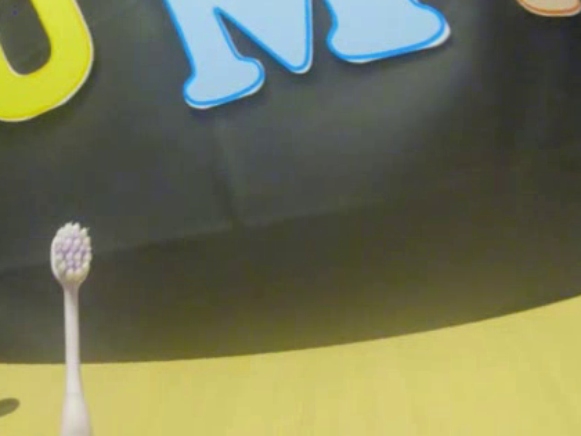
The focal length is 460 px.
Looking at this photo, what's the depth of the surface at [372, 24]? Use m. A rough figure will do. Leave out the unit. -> 0.50
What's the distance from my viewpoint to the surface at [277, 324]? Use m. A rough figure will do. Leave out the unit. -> 0.59
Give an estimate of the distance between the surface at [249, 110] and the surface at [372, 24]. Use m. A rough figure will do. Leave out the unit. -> 0.21
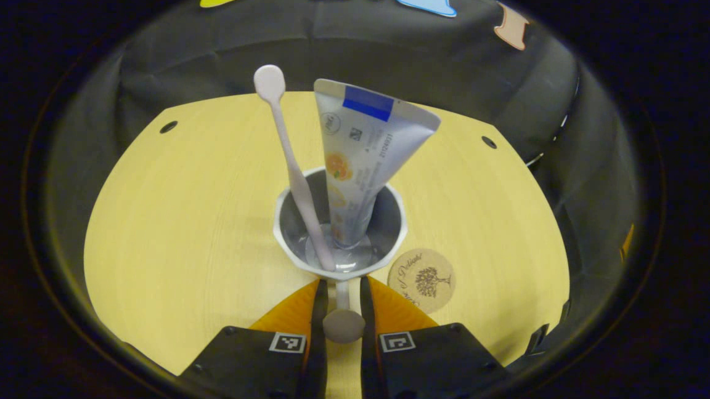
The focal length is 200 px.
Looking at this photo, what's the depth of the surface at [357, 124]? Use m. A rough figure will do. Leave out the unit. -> 0.07
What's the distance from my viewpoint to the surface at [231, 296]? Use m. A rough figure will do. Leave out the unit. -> 0.17
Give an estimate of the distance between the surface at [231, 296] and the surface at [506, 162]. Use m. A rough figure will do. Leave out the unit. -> 0.71
